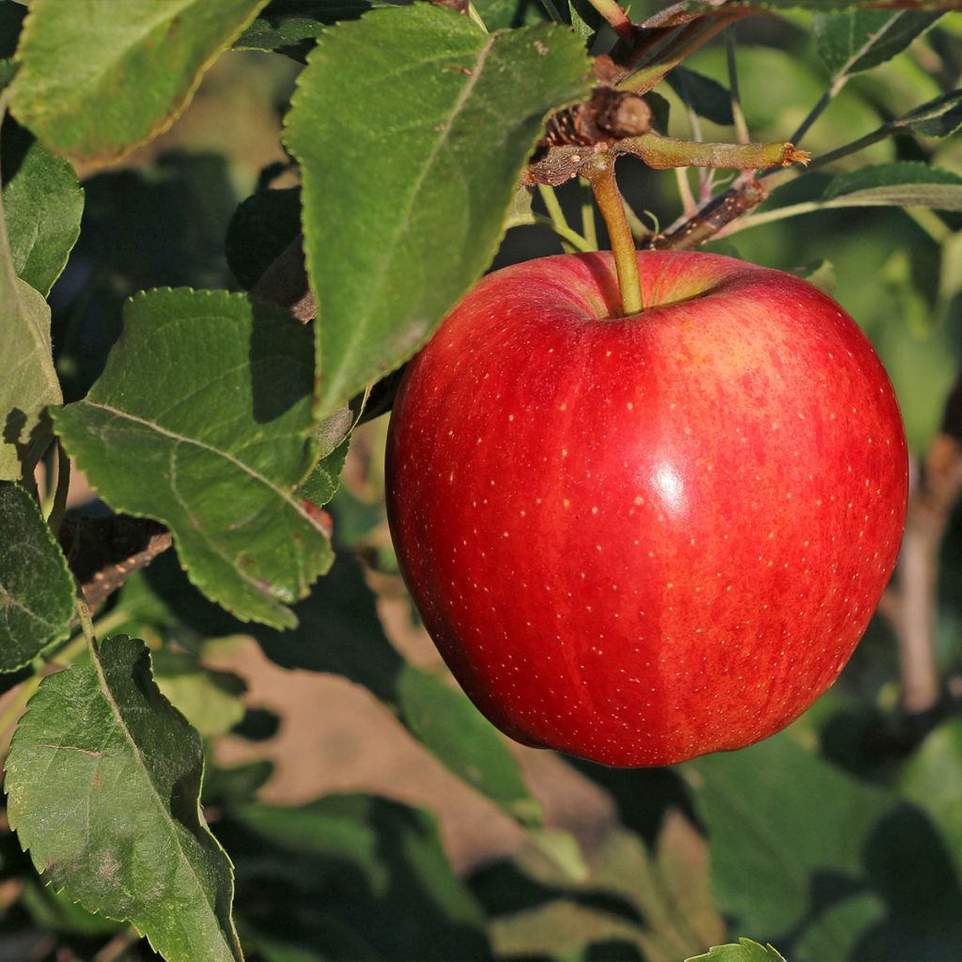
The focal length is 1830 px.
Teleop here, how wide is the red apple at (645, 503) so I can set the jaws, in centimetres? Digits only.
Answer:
8.0
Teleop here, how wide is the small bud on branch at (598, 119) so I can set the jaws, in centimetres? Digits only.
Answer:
0.7
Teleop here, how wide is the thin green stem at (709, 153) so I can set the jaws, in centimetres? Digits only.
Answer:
0.3
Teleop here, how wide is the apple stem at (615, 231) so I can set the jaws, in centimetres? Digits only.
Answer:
0.3
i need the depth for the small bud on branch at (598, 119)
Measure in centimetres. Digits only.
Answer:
25.0
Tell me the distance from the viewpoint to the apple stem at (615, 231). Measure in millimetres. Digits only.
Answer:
288
